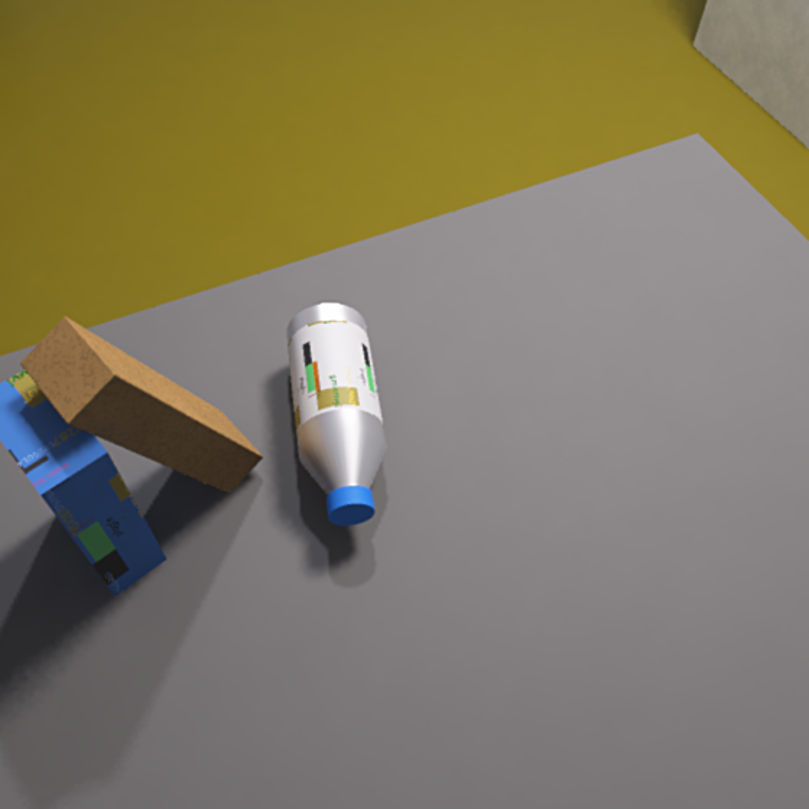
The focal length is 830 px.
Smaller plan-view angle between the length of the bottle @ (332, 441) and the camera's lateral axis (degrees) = 81
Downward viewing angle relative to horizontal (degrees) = 56
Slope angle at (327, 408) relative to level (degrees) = 14
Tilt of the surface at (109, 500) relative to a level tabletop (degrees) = 90
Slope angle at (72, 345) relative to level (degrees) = 23
